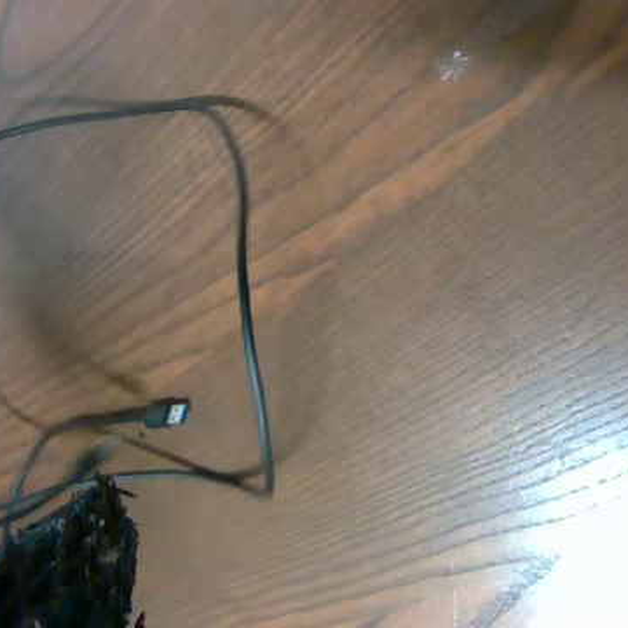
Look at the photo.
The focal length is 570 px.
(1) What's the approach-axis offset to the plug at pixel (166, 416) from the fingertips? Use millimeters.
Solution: about 229 millimeters
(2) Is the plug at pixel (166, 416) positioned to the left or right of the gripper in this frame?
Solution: left
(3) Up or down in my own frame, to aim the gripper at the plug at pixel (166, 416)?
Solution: down
